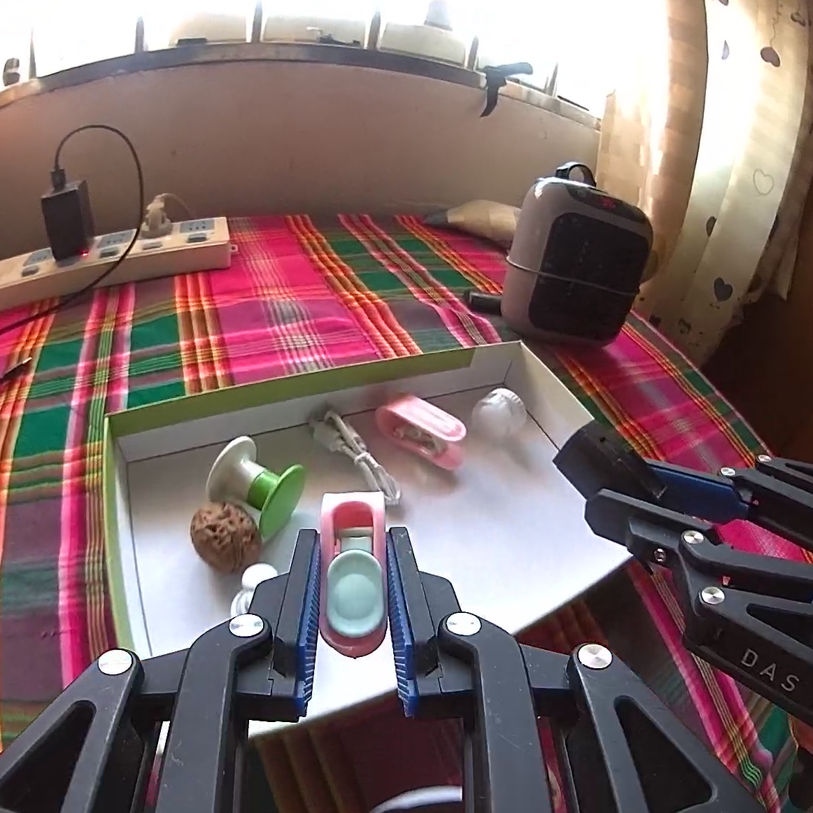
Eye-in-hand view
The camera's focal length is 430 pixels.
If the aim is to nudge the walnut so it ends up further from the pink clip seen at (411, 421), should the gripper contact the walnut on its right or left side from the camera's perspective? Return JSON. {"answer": "right"}
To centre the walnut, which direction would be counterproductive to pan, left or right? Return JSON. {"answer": "right"}
